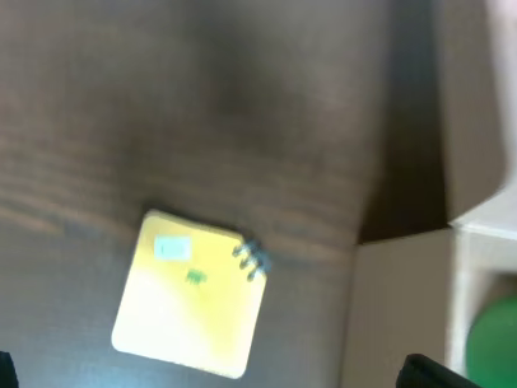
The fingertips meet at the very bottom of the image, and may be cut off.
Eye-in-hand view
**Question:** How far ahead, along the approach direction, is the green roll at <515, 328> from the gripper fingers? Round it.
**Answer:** Around 11cm.

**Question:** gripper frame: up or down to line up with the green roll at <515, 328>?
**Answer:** Down.

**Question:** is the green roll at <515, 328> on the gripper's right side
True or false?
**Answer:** True.

